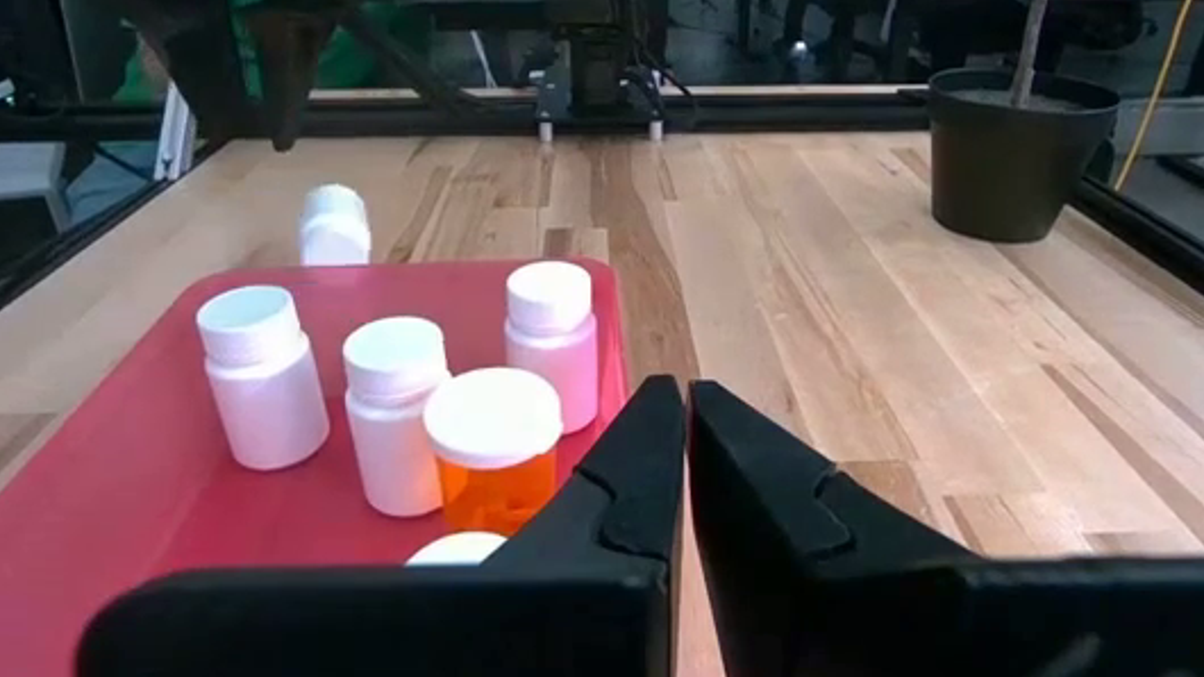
In reality, the white cap seen at 489,416 is 1.7 inches wide.
The maximum extent of the pill bottle seen at 257,344 is roughly 3.1 inches.
Between the pill bottle seen at 257,344 and the white cap seen at 489,416, the distance is 4.4 inches.
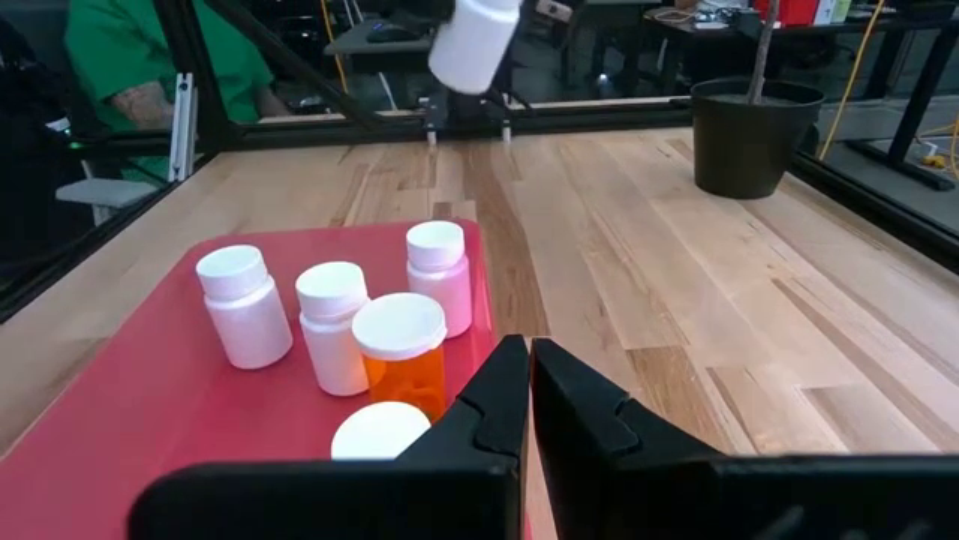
Between the white cap seen at 400,321 and the pill bottle seen at 241,294, the distance is 4.4 inches.
